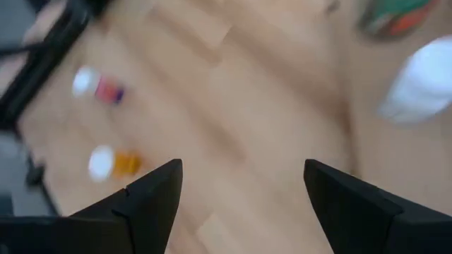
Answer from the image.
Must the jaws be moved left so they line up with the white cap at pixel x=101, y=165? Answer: yes
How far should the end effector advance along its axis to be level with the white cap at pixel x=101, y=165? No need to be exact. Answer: 20 cm
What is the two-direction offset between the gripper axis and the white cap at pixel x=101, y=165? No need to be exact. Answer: left by 19 cm; down by 11 cm
